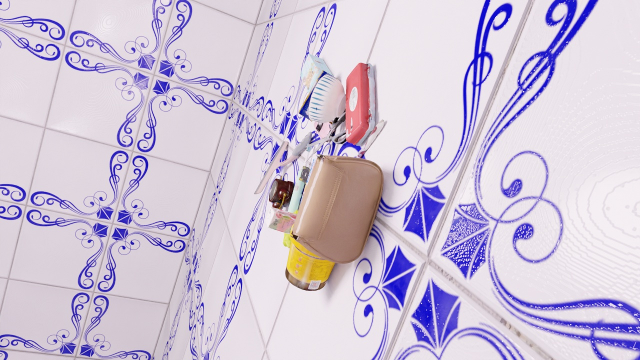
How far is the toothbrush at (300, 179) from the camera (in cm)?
129.6
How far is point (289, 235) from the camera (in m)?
1.234
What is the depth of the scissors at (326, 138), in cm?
115.4
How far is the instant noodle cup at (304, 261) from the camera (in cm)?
97.7
